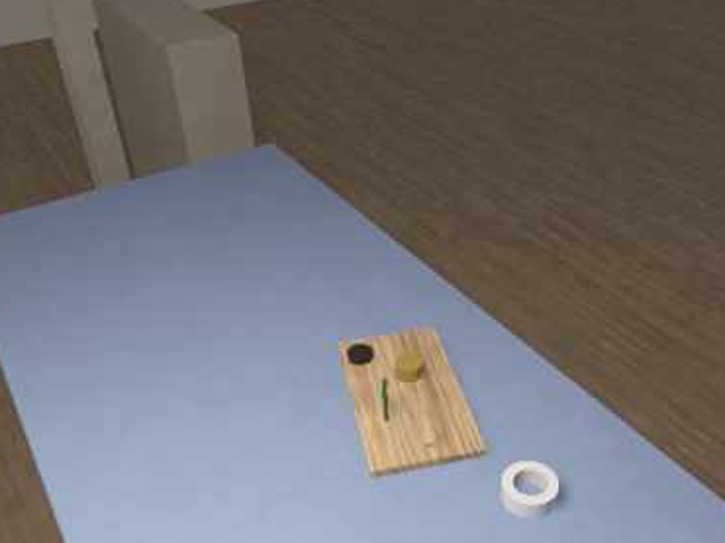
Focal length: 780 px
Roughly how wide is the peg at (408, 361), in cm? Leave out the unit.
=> 3.1
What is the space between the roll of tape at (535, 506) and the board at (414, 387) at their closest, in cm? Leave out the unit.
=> 3.6
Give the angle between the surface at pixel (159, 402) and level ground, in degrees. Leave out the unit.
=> 0
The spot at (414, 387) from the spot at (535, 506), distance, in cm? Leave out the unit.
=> 20.0
